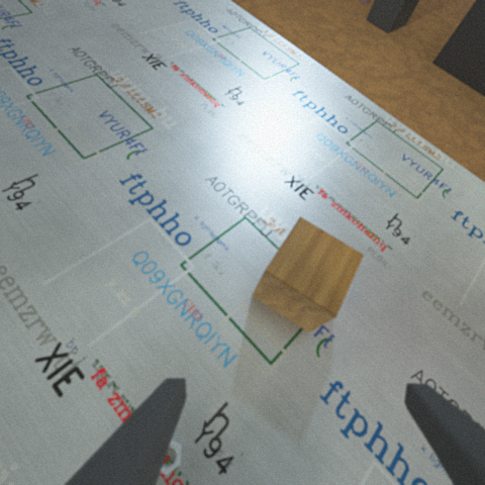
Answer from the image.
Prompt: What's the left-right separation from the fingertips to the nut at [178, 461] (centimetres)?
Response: The lateral move that lines the hand up with the nut at [178, 461] is 4.3 cm left.

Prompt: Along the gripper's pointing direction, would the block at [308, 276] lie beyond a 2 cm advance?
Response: Yes.

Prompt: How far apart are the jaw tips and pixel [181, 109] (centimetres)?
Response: Pixel [181, 109] is located 20.5 cm from the end effector's fingertips.

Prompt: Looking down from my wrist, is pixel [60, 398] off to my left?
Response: Yes.

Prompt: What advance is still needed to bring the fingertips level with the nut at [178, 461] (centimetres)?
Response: Along where the gripper points, the separation between its tips and the nut at [178, 461] is 1.3 cm.

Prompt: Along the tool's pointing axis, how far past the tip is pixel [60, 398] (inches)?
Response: Ignoring sideways offset, pixel [60, 398] is ahead of the fingertips along the gripper's pointing direction by 0.9 in.

